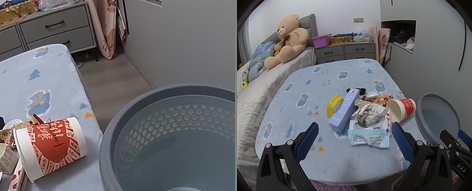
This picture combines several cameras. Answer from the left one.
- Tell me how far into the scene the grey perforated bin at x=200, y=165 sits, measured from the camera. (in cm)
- The depth is 39.9 centimetres.
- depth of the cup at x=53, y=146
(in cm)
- Around 22.8 centimetres.
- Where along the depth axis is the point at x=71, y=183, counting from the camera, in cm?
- It's about 23.9 centimetres away.
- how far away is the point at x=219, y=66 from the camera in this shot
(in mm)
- Estimated at 547 millimetres.
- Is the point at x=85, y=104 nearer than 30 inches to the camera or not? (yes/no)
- yes
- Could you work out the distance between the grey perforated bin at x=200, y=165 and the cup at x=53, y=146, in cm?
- Looks like 31.1 centimetres.
